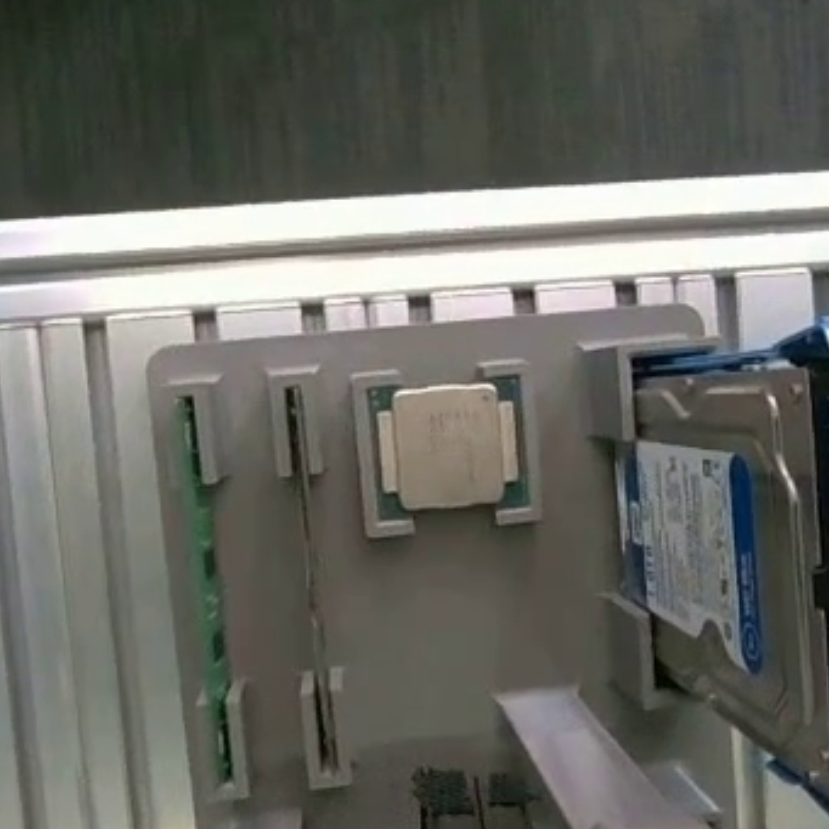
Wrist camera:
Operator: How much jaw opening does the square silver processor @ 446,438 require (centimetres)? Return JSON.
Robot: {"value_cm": 4.4}
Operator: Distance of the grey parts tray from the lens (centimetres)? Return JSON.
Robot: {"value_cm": 35.4}
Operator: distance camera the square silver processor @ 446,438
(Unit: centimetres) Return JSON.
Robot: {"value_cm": 34.2}
